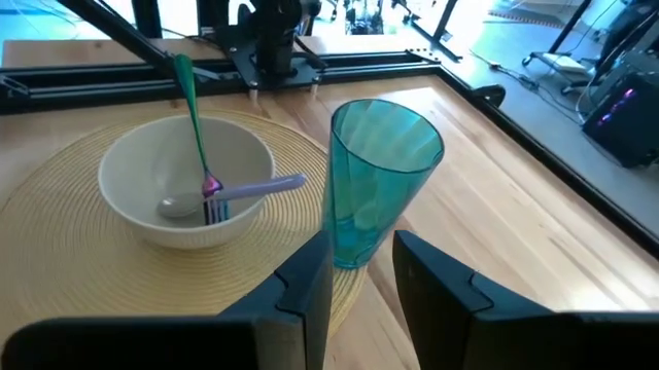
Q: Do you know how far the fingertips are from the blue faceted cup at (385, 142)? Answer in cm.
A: 20 centimetres
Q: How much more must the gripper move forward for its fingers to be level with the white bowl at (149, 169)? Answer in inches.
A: 9 inches
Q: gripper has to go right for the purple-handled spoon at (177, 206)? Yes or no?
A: No
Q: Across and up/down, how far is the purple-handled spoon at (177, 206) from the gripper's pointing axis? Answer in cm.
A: 17 centimetres to the left; 8 centimetres down
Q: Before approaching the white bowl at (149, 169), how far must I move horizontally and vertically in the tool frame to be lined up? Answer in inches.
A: 8 inches to the left; 2 inches down
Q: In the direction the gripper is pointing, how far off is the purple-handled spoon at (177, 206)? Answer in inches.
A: 8 inches
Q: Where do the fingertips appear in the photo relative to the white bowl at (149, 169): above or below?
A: Below
